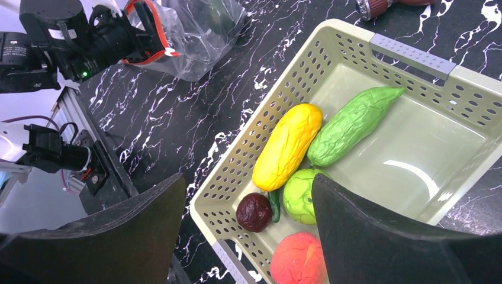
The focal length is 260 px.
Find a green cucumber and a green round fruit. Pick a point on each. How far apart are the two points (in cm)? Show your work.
Green cucumber: pixel (356, 120), depth: about 28.9 cm
Green round fruit: pixel (297, 195), depth: about 28.1 cm
Offset across the image: about 10.7 cm
Depth offset = 28.9 - 28.1 = 0.8 cm
Straight-line distance = sqrt(offset across the image^2 + depth offset^2) = sqrt(10.7^2 + 0.8^2) = 10.7 cm
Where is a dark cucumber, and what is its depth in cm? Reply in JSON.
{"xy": [272, 194], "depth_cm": 33.1}
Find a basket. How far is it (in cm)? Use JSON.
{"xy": [415, 165], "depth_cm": 28.5}
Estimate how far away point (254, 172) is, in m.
0.322
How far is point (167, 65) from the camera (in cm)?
48.5
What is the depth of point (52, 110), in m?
0.823
